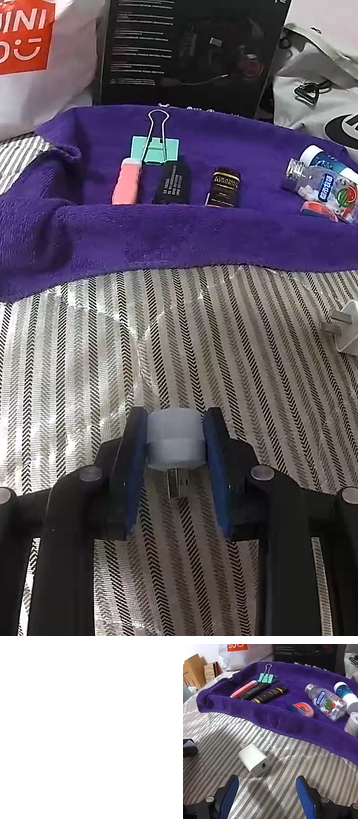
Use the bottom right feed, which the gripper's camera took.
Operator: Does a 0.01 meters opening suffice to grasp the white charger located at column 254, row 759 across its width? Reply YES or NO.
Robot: NO.
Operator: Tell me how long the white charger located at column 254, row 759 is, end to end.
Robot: 0.040 meters.
